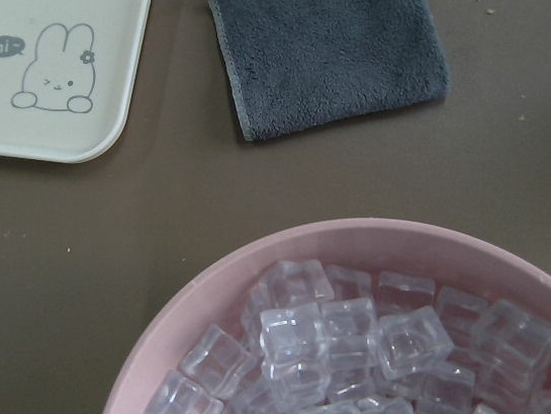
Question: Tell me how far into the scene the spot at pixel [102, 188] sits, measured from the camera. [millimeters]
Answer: about 295 millimeters

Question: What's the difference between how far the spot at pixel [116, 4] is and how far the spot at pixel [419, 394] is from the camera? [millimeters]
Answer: about 117 millimeters

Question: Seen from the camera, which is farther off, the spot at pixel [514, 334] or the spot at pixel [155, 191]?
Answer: the spot at pixel [155, 191]

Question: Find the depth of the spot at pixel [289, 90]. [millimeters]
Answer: about 278 millimeters

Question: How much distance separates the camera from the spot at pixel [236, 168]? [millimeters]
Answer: about 286 millimeters

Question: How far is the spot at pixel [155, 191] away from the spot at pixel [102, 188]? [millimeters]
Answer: about 35 millimeters

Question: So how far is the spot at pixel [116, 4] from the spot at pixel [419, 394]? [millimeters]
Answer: about 299 millimeters

